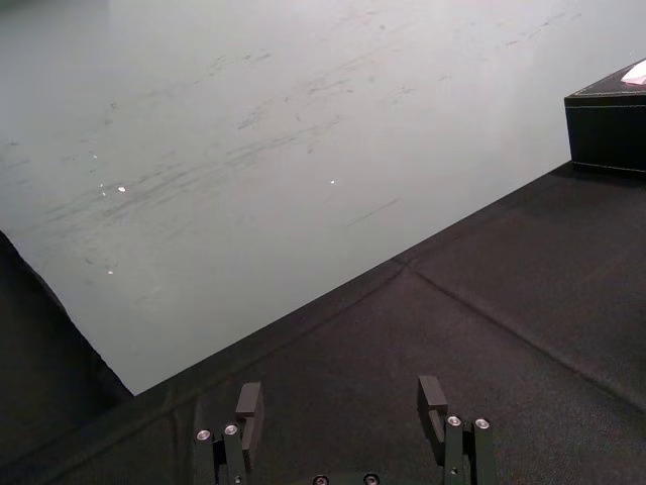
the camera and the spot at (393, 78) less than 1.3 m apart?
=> Yes
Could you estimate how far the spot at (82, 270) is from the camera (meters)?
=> I'd say 0.616 m.
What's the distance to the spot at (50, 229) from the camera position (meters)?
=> Depth: 0.592 m.
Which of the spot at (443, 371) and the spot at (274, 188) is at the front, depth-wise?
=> It's the spot at (443, 371).
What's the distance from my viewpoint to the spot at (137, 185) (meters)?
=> It's roughly 0.606 m from the lens.
